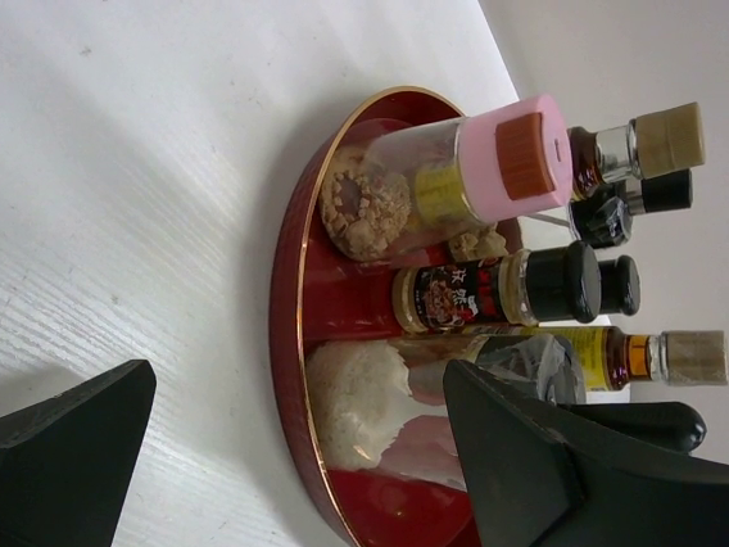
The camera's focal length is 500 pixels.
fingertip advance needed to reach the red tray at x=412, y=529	0.9 cm
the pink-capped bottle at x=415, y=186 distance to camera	22.2 cm
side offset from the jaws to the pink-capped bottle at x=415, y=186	Right by 5.0 cm
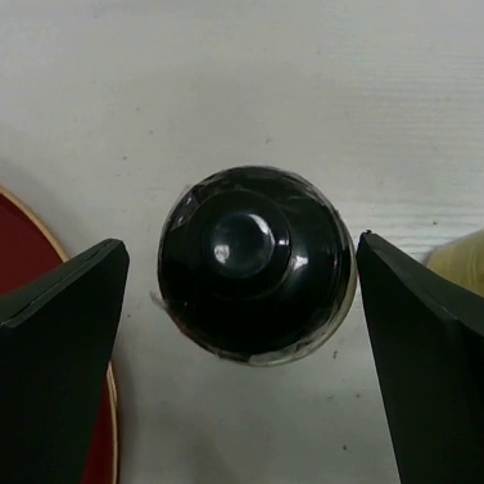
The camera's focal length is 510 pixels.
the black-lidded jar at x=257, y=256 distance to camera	11.2 cm
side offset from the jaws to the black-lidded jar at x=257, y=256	Right by 0.5 cm
